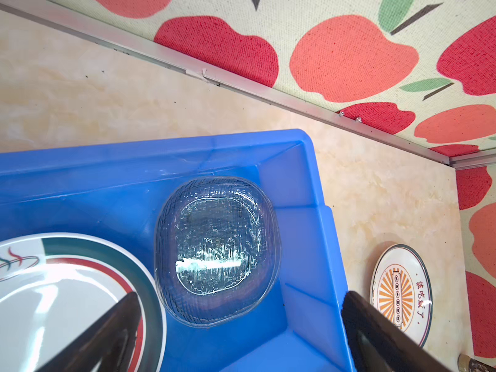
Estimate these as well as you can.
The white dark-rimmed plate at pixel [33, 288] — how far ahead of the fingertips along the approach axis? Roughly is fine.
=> 6 cm more.
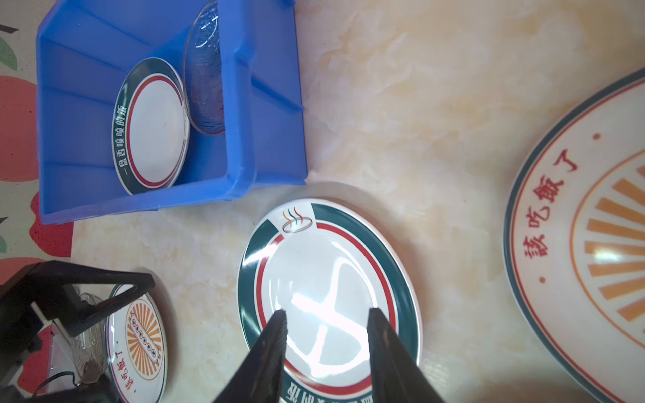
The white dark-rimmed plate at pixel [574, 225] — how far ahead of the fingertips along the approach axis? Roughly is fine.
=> 5 cm more.
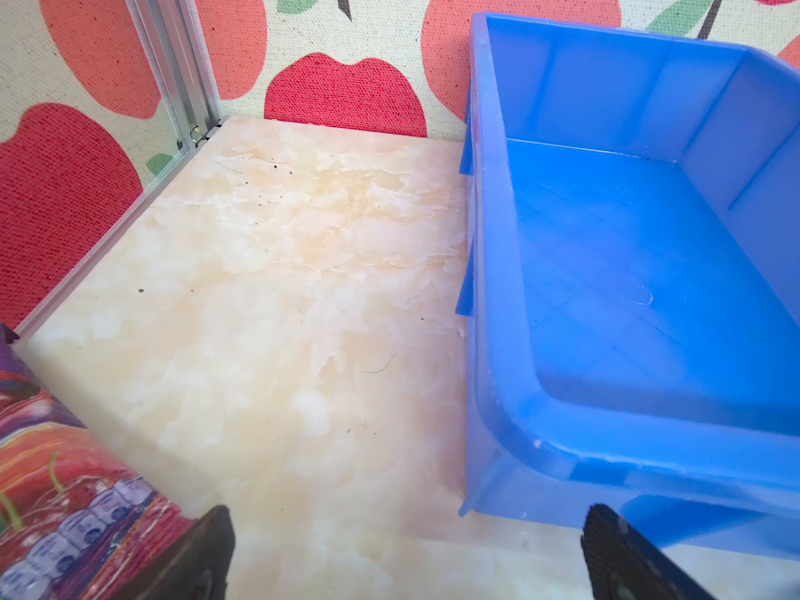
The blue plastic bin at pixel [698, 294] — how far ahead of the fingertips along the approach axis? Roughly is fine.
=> 16 cm more.
